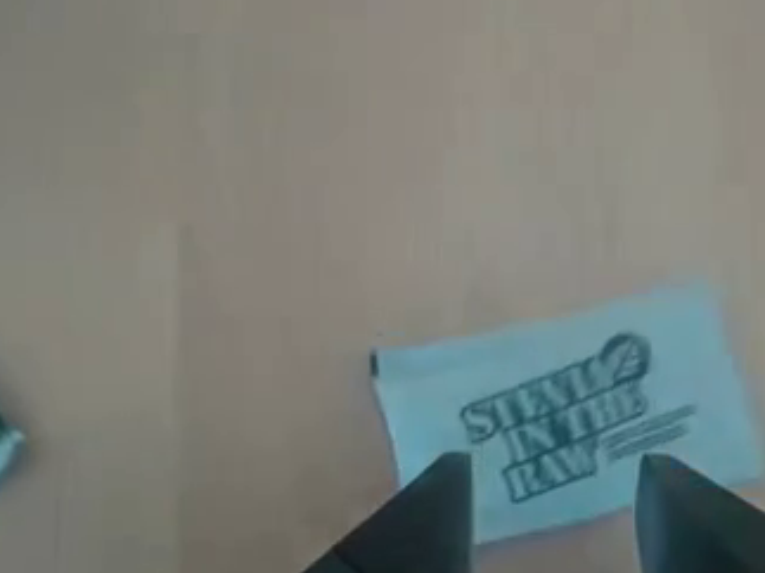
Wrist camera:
In the wrist camera's image, what's the vertical gap between the pale green packet at x=569, y=415 and the gripper's pointing direction? up by 0.8cm
Question for the scene: gripper goes 3cm ahead in its facing direction — is the pale green packet at x=569, y=415 still beyond it? (yes/no) no
